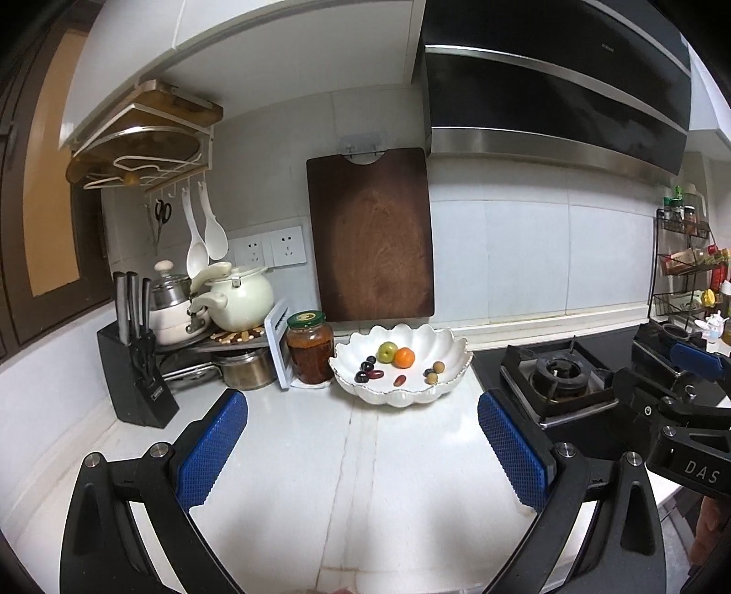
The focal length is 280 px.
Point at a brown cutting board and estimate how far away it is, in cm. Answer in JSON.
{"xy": [371, 221], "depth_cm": 59.5}
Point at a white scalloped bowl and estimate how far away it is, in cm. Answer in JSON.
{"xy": [432, 345], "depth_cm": 63.7}
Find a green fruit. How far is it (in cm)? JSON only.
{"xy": [387, 349], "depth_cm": 61.9}
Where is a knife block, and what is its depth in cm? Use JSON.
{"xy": [140, 400], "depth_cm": 41.5}
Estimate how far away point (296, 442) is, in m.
0.424
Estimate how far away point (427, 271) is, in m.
0.617
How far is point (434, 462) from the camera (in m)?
0.354
